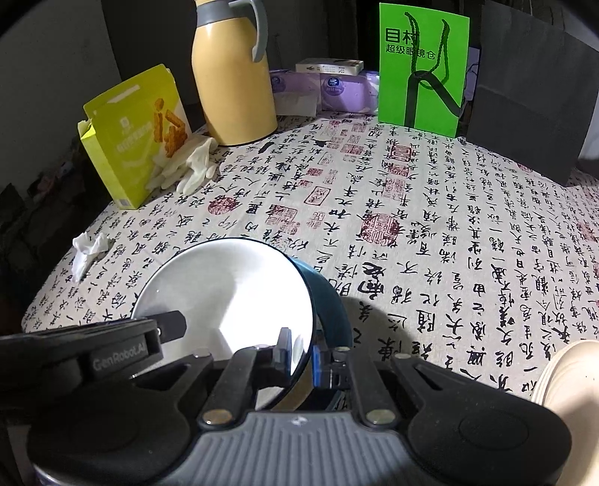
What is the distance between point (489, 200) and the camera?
34.5 cm

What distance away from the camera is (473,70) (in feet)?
1.213

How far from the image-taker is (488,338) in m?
0.222

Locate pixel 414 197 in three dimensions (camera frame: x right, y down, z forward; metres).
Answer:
(0.159, -0.100, 0.356)

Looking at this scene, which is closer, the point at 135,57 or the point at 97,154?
the point at 97,154

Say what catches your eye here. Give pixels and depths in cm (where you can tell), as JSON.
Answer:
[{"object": "blue bowl", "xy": [331, 307], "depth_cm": 17.2}, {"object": "beige plate", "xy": [565, 370]}, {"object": "black bag", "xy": [532, 90]}]

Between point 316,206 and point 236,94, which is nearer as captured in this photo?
point 316,206

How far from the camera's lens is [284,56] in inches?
85.63

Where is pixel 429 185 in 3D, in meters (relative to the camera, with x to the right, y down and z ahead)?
(0.194, -0.127, 0.373)

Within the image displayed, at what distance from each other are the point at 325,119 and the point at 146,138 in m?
0.359

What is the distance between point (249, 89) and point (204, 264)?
40.5cm

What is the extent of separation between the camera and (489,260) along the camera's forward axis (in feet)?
0.916

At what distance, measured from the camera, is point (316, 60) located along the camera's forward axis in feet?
1.674

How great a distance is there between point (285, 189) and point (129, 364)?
13.23 inches

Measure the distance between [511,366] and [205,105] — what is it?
1.996 feet

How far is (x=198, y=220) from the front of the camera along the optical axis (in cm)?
36.1

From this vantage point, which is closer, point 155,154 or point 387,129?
point 155,154

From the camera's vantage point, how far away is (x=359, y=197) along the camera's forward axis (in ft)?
1.190
